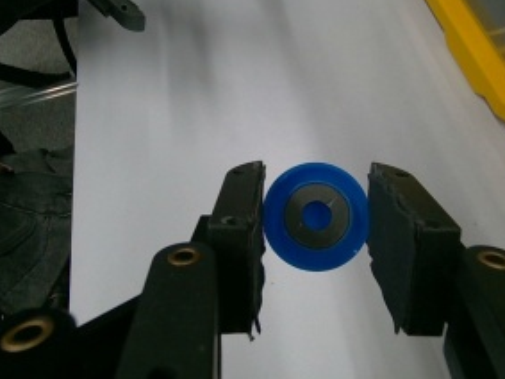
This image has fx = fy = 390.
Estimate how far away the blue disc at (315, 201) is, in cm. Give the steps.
True size ~ 2.4 cm
Endpoints: (315, 163), (315, 270)
Apparent size = 270 - 163 = 107 px
Depth = focal length * true size / apparent size = 390 * 2.4 / 107 = 8.7 cm
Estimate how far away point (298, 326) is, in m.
0.219
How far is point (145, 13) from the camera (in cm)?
35.9
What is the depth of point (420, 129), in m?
0.261
